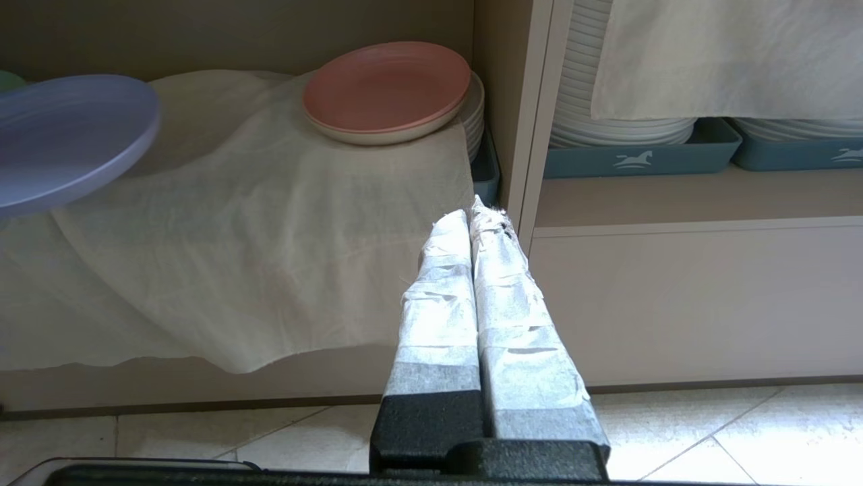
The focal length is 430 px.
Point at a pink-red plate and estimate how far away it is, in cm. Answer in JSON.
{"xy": [394, 85], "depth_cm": 52.8}
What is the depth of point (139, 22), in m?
0.61
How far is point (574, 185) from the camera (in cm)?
50.8
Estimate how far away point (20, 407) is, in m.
0.71
